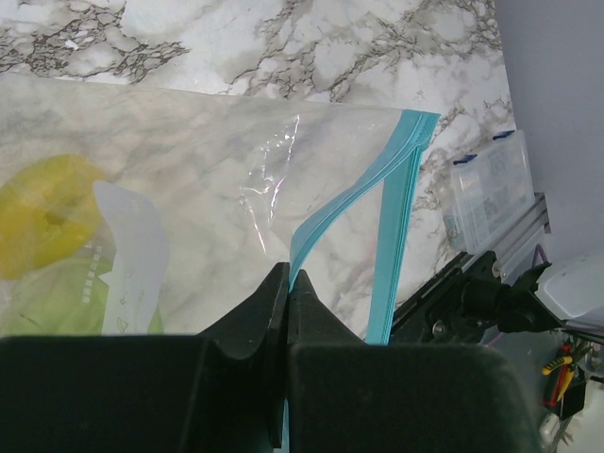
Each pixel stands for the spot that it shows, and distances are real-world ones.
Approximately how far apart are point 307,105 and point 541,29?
1.584ft

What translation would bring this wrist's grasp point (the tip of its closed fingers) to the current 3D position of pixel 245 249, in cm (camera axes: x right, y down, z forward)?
(-5.3, 0.0, 22.5)

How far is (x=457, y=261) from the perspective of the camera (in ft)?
1.93

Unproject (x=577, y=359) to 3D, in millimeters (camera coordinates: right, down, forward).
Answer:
(606, 284, 812)

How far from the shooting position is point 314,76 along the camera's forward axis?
0.41 m

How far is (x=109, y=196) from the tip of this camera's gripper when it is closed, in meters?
0.22

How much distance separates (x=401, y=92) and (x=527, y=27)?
32.3 centimetres

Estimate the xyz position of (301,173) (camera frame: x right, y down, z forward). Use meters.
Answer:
(-0.003, -0.064, 0.408)

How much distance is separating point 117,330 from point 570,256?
834 millimetres

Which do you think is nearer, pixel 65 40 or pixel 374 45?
pixel 65 40

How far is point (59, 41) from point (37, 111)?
2.21 inches

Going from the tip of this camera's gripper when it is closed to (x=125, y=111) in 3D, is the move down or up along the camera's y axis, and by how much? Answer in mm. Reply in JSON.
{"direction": "up", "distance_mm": 117}

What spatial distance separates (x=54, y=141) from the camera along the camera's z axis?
27.7 centimetres

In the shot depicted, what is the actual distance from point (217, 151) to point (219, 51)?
9.4cm

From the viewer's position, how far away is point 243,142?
0.37m

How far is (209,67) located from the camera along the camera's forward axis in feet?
1.12

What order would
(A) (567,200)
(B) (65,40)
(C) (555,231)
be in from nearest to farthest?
(B) (65,40) < (A) (567,200) < (C) (555,231)

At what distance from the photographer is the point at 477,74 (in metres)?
0.59

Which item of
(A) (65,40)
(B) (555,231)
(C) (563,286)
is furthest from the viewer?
(B) (555,231)

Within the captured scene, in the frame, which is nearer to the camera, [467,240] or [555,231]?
[467,240]

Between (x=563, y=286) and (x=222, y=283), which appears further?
(x=563, y=286)

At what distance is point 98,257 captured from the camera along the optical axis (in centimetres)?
29.2

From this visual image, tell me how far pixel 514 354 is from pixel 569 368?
0.21 metres

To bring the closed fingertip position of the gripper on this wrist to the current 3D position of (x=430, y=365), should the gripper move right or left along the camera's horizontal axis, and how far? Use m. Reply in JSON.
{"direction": "right", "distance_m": 0.017}

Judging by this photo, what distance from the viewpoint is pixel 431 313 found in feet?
1.79

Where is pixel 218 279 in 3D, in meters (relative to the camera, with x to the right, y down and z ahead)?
(-0.083, 0.047, 0.359)

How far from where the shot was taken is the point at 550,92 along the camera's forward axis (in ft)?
2.11
